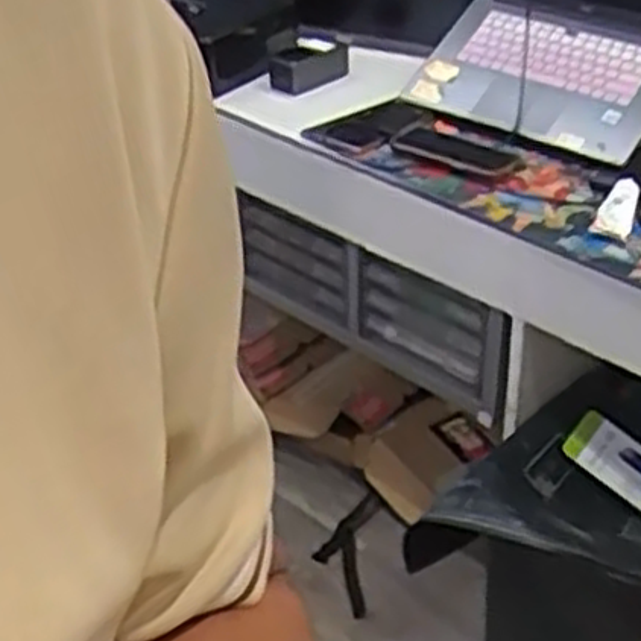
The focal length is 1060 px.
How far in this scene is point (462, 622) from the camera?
5.321 feet

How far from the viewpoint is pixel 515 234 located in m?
1.139

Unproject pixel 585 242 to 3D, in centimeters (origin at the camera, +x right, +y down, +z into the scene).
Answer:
(27.8, -8.2, 109.2)

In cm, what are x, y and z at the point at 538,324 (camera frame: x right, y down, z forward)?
(24.5, 0.4, 117.3)

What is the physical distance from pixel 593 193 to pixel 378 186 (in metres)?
0.269

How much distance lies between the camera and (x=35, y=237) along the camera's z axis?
0.210 meters

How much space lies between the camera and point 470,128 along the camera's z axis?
129.6 centimetres

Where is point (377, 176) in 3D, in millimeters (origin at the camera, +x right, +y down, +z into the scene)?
(70, -174, 1283)

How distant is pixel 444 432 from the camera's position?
1.825 meters

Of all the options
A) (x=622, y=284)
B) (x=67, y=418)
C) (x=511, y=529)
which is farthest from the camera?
(x=511, y=529)

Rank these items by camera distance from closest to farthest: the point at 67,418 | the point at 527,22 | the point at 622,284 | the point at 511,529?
the point at 67,418 → the point at 622,284 → the point at 511,529 → the point at 527,22

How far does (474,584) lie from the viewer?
1670mm

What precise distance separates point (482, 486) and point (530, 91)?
484mm

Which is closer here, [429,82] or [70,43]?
[70,43]

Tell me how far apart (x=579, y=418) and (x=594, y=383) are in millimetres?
48

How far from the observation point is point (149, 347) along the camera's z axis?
0.748 feet

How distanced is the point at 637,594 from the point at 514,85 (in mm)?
623

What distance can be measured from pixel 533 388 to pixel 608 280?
0.801ft

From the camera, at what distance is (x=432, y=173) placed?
48.63 inches

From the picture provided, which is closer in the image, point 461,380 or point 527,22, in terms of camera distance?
point 527,22

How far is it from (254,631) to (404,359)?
1.222m

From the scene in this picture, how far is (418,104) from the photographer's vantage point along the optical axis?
1346 millimetres

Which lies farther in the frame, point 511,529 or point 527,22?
point 527,22
